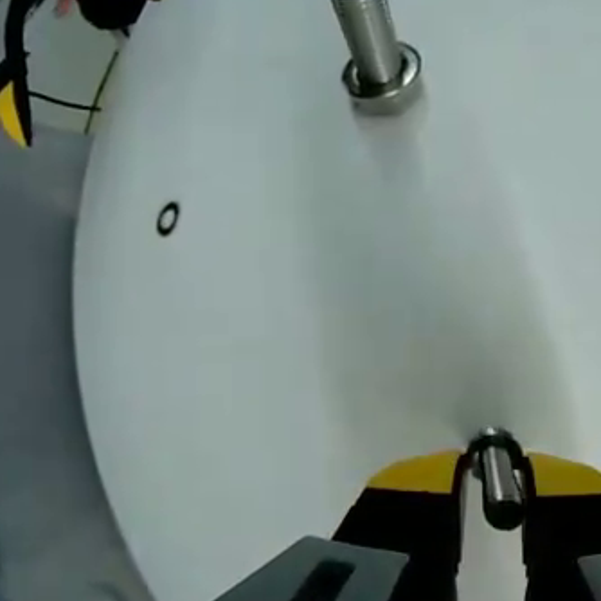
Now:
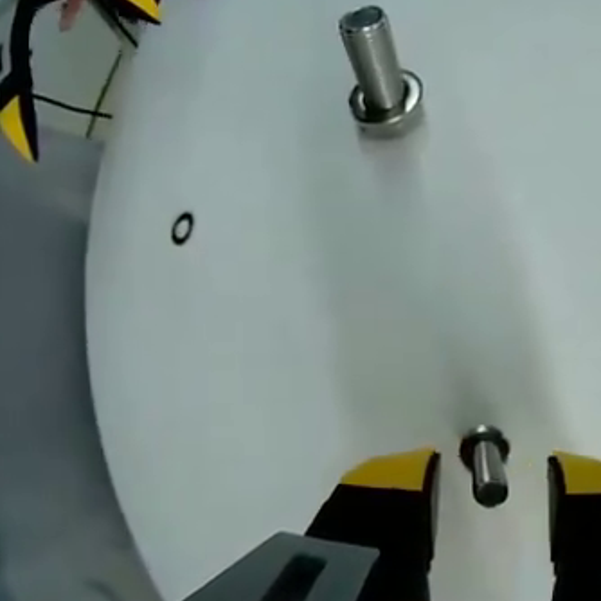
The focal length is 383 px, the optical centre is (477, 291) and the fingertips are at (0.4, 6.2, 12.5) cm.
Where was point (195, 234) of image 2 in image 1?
[180, 225]
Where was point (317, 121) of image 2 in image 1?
[310, 103]
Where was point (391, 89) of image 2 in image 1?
[387, 61]
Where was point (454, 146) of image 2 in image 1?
[452, 128]
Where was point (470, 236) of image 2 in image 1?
[474, 222]
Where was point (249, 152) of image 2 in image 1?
[238, 135]
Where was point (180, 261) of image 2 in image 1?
[167, 252]
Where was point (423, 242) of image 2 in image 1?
[424, 228]
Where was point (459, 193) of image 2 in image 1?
[462, 175]
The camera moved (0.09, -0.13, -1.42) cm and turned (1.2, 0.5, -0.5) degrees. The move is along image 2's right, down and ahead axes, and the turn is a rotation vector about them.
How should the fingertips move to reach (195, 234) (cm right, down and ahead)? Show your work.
Same point in image 1: (180, 225)
Lens distortion: too large to triangulate
Estimated depth ≈ 16.5 cm
Right of the camera ≈ -15.3 cm
Down from the camera ≈ -3.1 cm
From the fingertips = (right, down, depth) - fingertips = (-15.3, -3.1, 16.5) - (0.4, 6.2, 12.5) = (-15.7, -9.3, 4.0) cm
Is that point where the fingertips would close? no
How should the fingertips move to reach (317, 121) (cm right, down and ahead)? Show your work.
Same point in image 1: (310, 103)
Lens distortion: too large to triangulate
Estimated depth ≈ 17.7 cm
Right of the camera ≈ -8.5 cm
Down from the camera ≈ -9.1 cm
From the fingertips = (right, down, depth) - fingertips = (-8.5, -9.1, 17.7) - (0.4, 6.2, 12.5) = (-8.9, -15.3, 5.2) cm
Is that point where the fingertips would close? no
